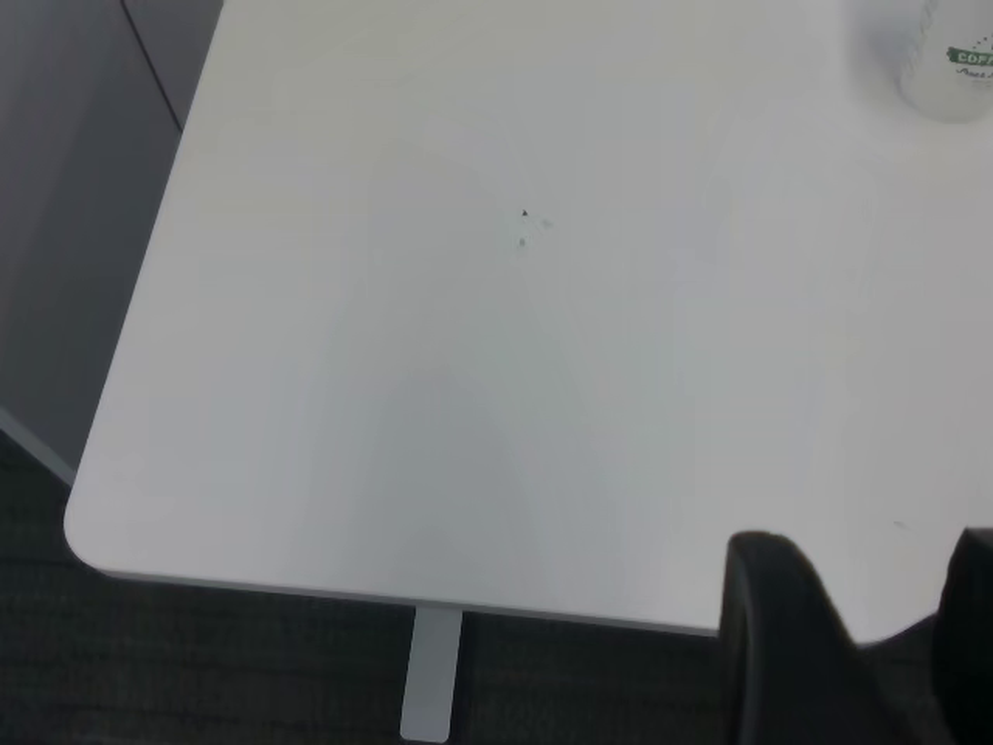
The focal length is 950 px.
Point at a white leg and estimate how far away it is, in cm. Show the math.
Pixel: (425, 720)
Opposite edges: (407, 672), (454, 677)
Span in pixels = √((454 - 407)² + (677 - 672)²) = 47 px
Real span ≈ 6.3 cm
Depth = focal length × real span / span in pixels = 950 × 6.3 / 47 = 127.3 cm
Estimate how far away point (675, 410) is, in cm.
51.0
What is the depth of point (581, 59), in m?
0.617
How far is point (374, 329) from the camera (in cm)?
53.6
